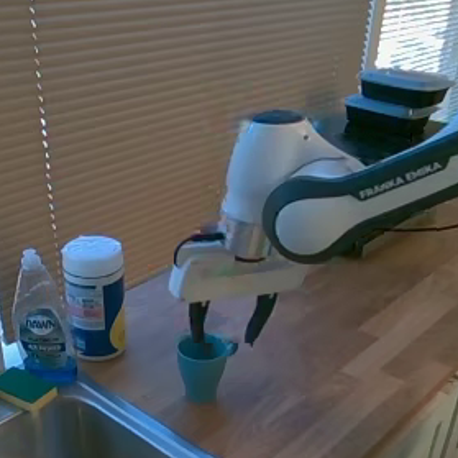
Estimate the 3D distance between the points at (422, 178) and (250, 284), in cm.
30.9
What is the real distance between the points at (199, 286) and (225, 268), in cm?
4.3
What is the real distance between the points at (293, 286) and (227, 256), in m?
0.131
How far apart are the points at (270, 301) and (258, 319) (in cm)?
3.3
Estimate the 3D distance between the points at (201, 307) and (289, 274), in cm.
13.5
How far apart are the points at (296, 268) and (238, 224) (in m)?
0.139
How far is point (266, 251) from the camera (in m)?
0.867
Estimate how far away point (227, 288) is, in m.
0.915
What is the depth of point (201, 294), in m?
0.906
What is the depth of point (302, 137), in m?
0.785
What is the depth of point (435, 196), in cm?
66.5
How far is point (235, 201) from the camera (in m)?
0.842
